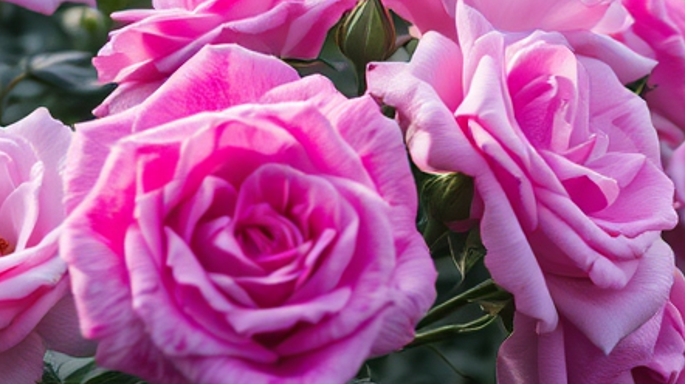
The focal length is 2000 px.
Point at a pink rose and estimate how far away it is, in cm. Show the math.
Pixel: (247, 237)
Opposite edges: (72, 160), (423, 315)
Span in pixels = sqrt((423 - 72)^2 + (315 - 160)^2) = 384 px
Real span ≈ 11.4 cm
Distance = focal length * real span / span in pixels = 2000 * 11.4 / 384 = 59.4 cm
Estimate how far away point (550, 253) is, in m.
0.630
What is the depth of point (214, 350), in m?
0.584
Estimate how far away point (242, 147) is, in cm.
60.5
